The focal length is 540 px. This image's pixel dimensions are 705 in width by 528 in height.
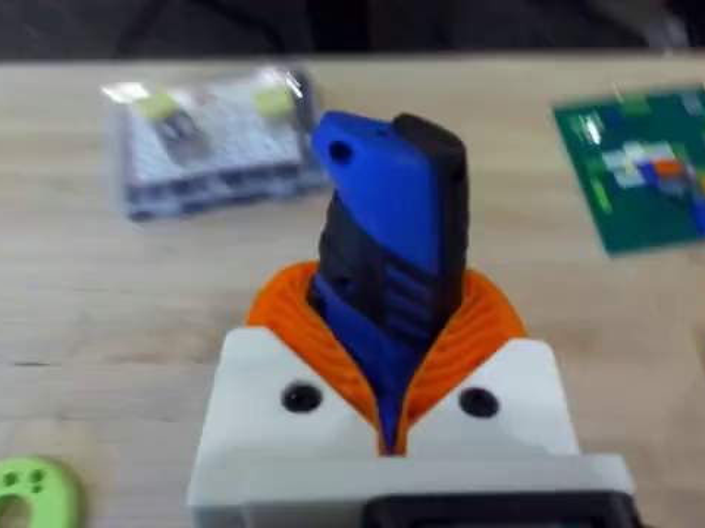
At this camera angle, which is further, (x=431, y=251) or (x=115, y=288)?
(x=115, y=288)

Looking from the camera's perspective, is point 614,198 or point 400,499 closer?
point 400,499

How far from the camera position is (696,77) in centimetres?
60.6

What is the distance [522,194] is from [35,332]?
488 mm

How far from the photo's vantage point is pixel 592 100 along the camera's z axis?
59.8 centimetres

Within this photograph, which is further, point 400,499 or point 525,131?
point 525,131

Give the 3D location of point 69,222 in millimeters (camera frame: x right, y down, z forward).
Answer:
(-287, -43, 557)

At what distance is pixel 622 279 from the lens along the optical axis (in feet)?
1.658

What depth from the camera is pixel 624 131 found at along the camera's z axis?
576 mm

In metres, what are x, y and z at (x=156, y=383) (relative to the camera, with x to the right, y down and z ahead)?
(-0.172, 0.105, 0.481)

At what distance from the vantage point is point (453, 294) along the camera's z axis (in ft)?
0.540

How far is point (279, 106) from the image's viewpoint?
0.551 metres

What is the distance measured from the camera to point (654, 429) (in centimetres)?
44.5

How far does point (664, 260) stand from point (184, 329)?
0.462m

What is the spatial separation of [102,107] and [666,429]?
658 millimetres

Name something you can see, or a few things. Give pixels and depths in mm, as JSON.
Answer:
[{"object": "green circuit board", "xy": [661, 165], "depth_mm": 554}]

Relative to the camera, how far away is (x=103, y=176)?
580 mm

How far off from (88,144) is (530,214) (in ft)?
1.578
